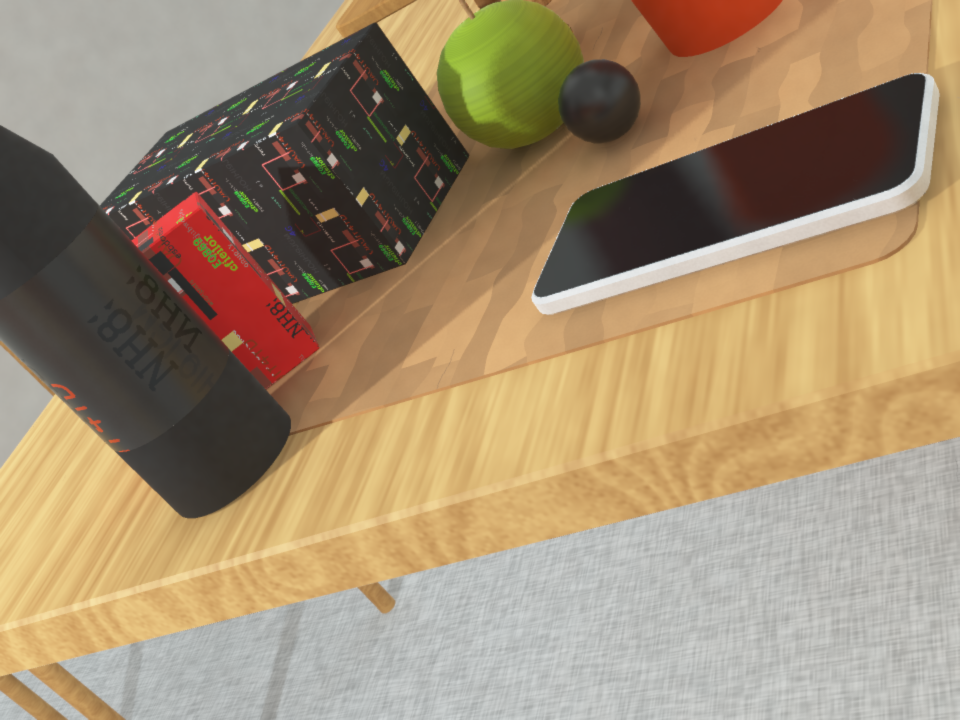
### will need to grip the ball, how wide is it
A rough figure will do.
3 cm

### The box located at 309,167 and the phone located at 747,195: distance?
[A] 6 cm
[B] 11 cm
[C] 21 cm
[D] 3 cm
C

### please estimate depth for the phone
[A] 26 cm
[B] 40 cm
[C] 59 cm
B

